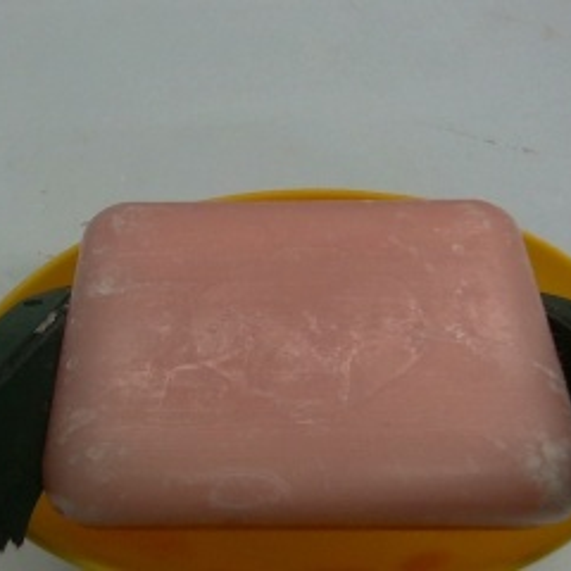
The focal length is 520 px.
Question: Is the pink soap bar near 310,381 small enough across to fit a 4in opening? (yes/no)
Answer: Yes.

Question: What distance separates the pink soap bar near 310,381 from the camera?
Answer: 7.0cm or so.

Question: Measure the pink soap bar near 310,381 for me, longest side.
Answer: About 7.1cm, I think.

